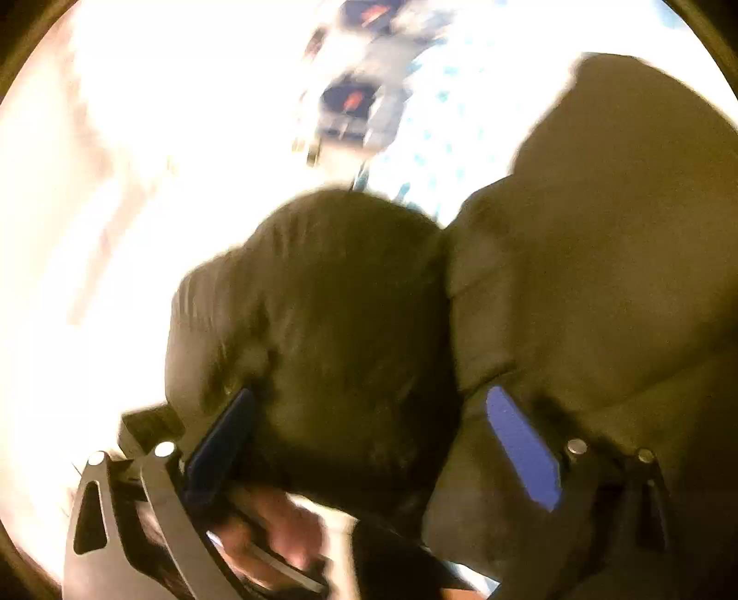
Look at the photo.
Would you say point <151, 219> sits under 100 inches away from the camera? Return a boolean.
True
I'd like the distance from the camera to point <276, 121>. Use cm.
92.3 centimeters.
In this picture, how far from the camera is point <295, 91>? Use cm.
82.3 centimeters.
